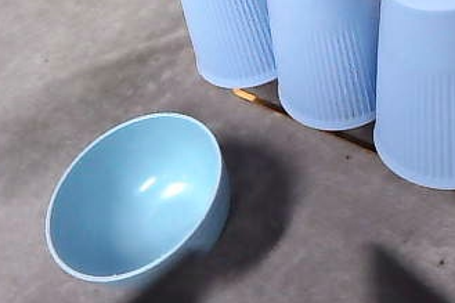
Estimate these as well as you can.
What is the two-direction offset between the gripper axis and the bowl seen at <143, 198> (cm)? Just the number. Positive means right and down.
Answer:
(-9.7, 13.9)
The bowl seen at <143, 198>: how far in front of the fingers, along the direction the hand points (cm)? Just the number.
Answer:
28.1
